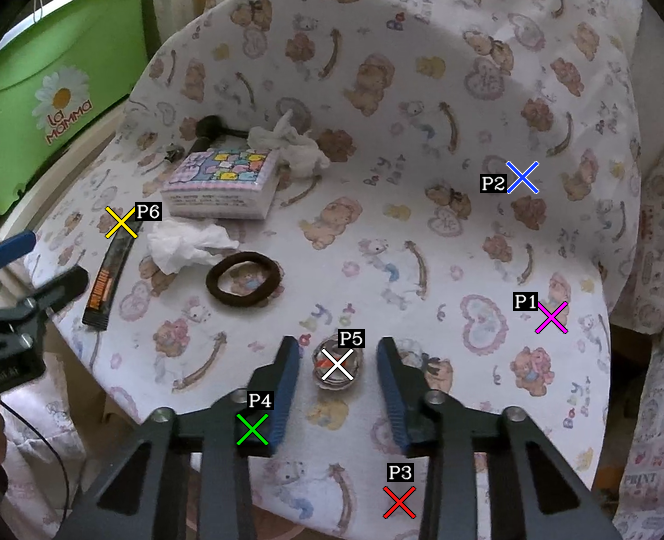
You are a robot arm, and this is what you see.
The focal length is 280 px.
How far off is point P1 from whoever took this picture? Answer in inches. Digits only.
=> 5.4
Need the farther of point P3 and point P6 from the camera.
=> point P6
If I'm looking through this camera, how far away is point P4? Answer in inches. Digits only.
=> 2.6
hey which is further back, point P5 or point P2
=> point P2
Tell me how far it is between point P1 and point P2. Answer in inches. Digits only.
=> 4.0
